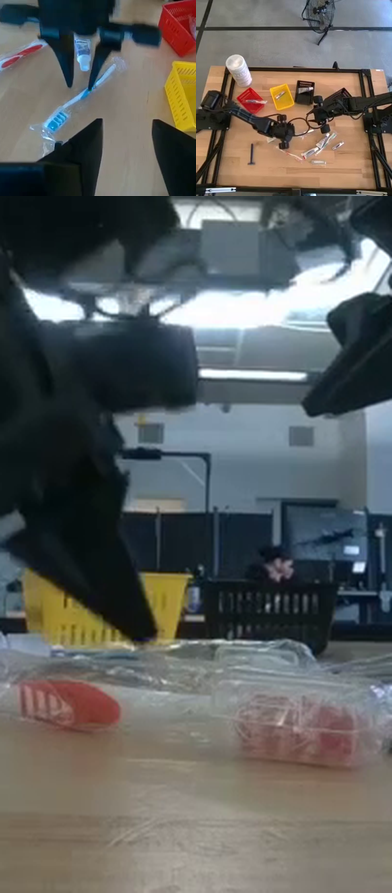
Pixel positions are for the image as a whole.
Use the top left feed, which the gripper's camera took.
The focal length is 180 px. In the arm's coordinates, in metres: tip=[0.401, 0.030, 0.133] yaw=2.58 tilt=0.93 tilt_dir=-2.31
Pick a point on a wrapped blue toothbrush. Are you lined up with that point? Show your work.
Wrapped blue toothbrush: at (73, 103)
Spot straight below the gripper: (94, 168)
Offset right in the picture ≈ -0.037 m
Offset up in the picture ≈ 0.089 m
Picture right, in the arm's axes = (cos(yaw), sin(yaw)) = (cos(2.58), sin(2.58)) = (-0.846, 0.533)
Picture up, in the arm's axes = (-sin(yaw), cos(yaw)) = (-0.533, -0.846)
Move = offset right * picture right + offset up * picture up = -0.037 * (-0.846, 0.533) + 0.089 * (-0.533, -0.846) = (-0.016, -0.095) m
Goal = tip + move = (0.401, 0.030) + (-0.016, -0.095) = (0.385, -0.065) m
Length of the move = sqrt((-0.016)^2 + (-0.095)^2) = 0.096 m
Lined up (within 0.02 m)? 0.096 >= 0.02, so no
